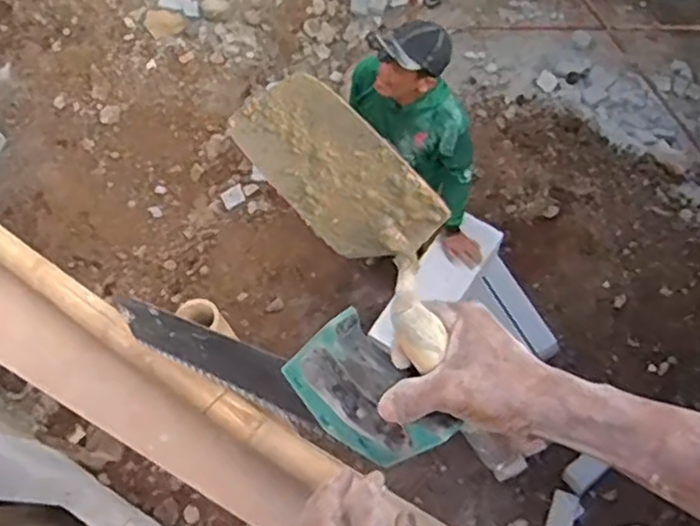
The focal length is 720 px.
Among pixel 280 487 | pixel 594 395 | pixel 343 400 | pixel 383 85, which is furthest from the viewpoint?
pixel 383 85

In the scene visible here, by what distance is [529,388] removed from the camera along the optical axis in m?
0.437

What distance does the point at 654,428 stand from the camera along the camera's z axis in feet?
1.356

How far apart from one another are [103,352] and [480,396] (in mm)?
1172

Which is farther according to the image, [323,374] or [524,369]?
[323,374]

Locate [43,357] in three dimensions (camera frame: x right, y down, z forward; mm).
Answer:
(-624, 192, 1459)

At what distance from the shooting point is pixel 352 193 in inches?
18.10

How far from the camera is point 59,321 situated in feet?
4.866

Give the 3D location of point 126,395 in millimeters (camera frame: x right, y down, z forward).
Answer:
(-448, 266, 1435)

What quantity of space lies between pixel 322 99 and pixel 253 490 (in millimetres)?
1091

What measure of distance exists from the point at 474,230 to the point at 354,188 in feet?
8.339

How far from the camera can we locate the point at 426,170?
2.559 metres

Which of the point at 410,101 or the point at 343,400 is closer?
the point at 343,400

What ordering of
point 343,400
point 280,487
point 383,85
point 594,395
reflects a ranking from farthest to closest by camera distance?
point 383,85, point 280,487, point 343,400, point 594,395

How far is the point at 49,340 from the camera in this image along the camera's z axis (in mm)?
1469

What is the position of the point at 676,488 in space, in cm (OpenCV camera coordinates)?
(18.7, 12.9, 41.1)

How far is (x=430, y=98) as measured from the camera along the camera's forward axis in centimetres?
228.7

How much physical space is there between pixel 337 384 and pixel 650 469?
226mm

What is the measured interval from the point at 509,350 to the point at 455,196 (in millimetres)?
2260

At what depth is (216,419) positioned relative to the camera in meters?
1.357

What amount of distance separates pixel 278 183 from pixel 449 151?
2019 millimetres

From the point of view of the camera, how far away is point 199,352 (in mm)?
750

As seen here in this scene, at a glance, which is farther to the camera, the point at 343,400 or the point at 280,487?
the point at 280,487
